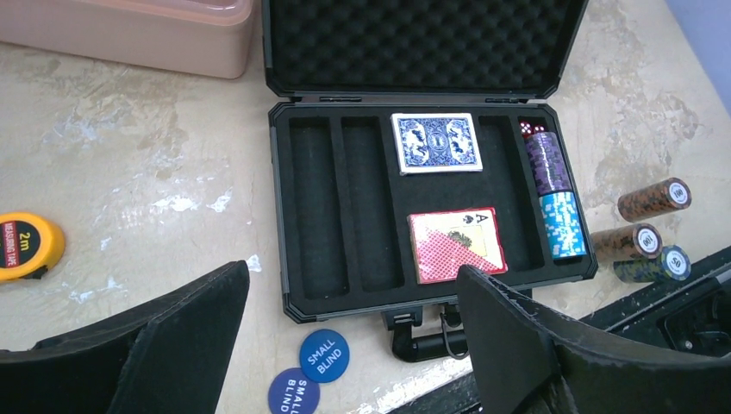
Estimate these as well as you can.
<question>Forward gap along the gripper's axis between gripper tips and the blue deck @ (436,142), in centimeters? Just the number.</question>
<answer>22.5</answer>
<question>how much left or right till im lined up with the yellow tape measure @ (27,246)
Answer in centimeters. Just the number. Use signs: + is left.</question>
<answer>27.9</answer>
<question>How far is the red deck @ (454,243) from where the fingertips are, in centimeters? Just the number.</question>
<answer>22.5</answer>
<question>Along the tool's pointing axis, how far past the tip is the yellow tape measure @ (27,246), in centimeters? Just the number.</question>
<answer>10.2</answer>
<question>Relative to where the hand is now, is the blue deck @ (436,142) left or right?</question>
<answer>right</answer>
